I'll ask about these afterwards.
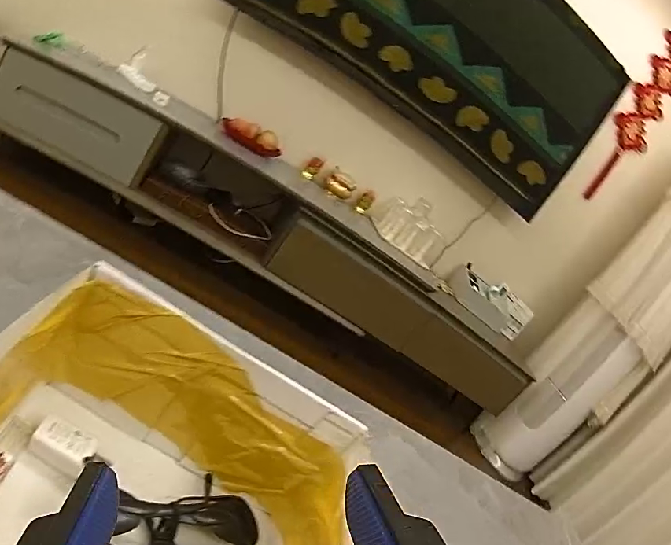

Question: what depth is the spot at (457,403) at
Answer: ~210.7 cm

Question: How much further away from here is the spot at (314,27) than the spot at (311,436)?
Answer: ~115.2 cm

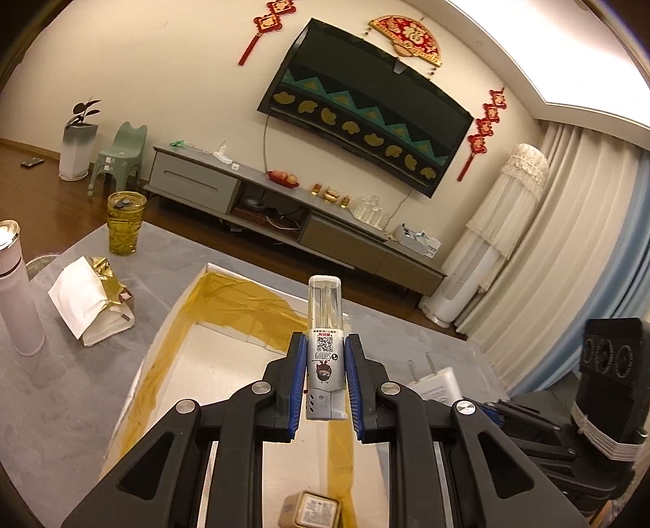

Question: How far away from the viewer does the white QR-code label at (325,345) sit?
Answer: ~11.3 cm

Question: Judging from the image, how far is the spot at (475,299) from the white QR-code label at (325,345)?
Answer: ~225.7 cm

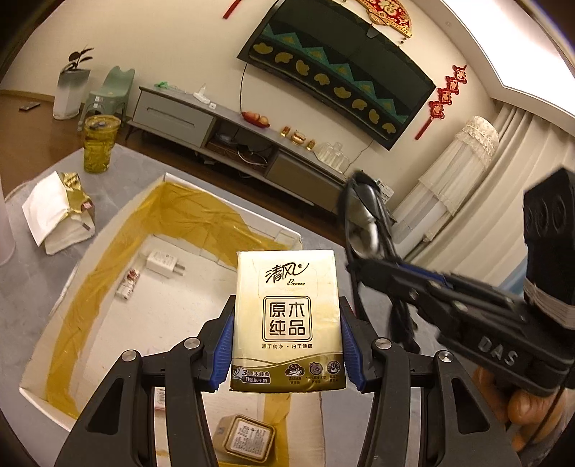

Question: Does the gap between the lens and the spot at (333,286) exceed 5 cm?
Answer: yes

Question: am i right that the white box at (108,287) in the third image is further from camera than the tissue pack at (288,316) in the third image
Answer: yes

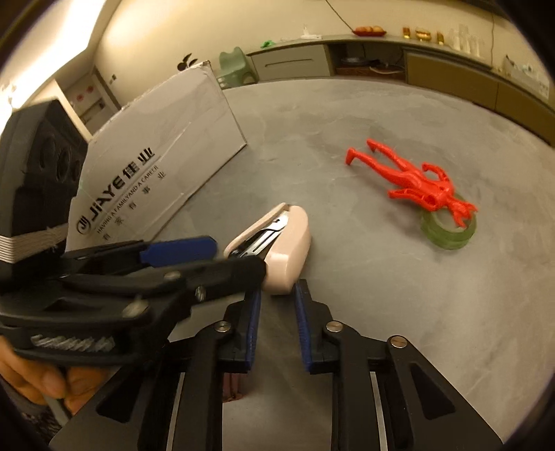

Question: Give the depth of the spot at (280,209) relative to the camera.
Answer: ~13.8 cm

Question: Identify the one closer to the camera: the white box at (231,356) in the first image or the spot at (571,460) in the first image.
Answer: the white box at (231,356) in the first image

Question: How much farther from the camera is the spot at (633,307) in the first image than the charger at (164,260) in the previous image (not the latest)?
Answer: 141.6 cm

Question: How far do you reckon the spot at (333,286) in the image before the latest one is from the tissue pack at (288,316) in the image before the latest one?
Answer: ~2.7 cm

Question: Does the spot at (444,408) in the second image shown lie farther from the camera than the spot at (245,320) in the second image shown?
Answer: no

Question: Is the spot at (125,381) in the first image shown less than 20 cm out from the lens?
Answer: no

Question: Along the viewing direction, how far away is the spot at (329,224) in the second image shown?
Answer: ~151.5 cm

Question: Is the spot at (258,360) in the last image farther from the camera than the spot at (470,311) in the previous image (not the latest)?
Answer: yes

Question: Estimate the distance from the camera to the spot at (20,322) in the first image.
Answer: ~20.2 cm

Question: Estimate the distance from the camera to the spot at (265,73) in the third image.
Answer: ~127.4 cm

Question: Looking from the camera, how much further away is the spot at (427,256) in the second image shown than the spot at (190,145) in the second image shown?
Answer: ~56.8 cm

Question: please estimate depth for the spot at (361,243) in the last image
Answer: ~13.0 cm

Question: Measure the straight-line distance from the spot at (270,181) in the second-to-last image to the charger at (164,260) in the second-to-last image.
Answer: ~130.2 cm

